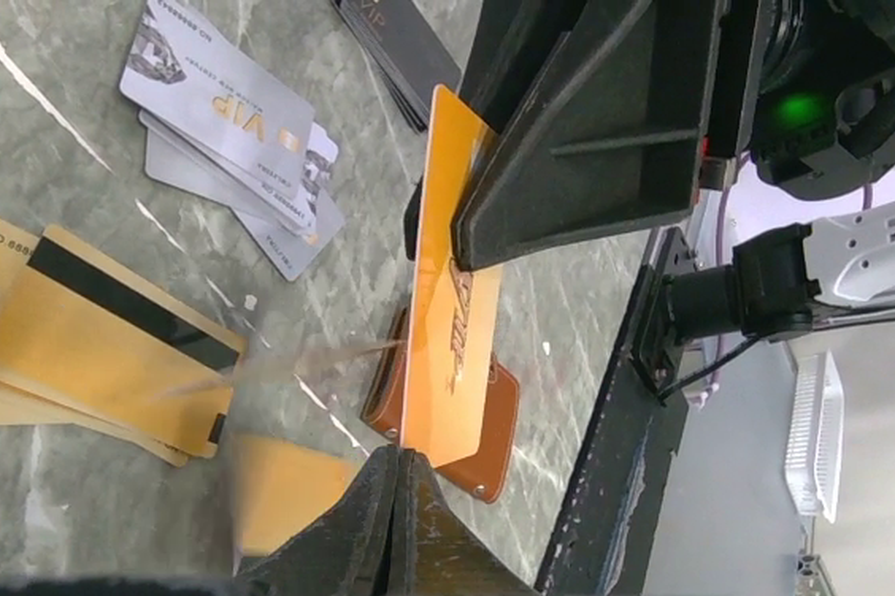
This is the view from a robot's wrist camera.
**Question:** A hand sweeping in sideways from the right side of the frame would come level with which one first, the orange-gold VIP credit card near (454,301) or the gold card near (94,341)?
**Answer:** The orange-gold VIP credit card

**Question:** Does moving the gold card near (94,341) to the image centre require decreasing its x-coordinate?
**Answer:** No

